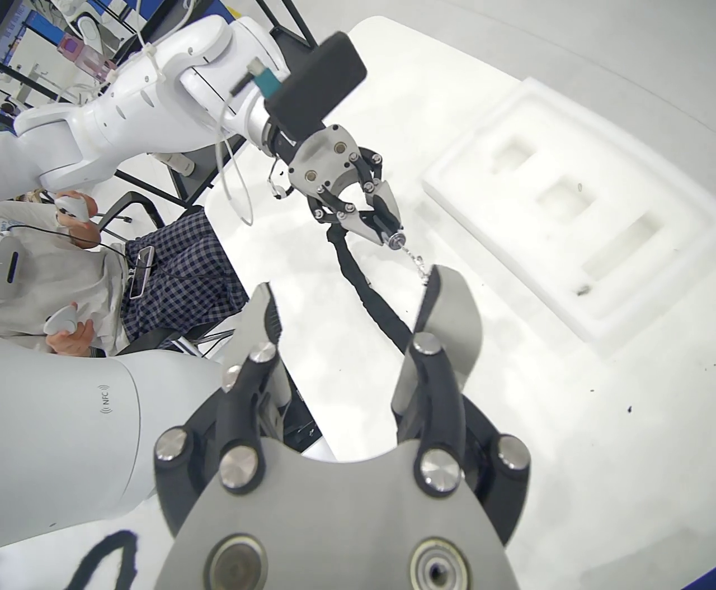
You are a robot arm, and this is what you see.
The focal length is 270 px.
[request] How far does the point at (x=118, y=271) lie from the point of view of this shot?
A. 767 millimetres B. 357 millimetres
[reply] A
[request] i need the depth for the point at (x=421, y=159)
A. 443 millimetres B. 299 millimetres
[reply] A
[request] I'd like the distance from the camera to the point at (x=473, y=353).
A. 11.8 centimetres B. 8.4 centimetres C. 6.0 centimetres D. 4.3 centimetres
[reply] B
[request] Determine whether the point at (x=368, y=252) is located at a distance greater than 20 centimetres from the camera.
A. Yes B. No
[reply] A
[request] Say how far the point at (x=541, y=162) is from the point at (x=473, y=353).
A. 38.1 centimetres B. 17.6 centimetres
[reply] A
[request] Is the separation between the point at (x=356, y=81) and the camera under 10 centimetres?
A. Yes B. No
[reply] B
